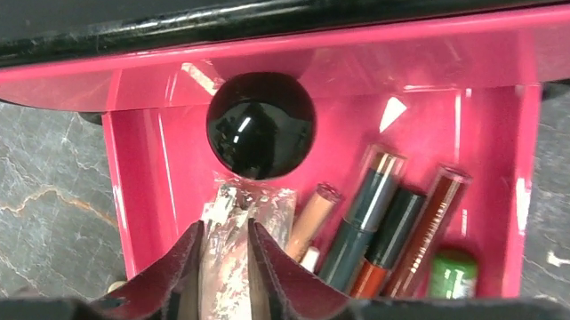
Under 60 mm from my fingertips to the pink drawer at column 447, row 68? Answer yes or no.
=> No
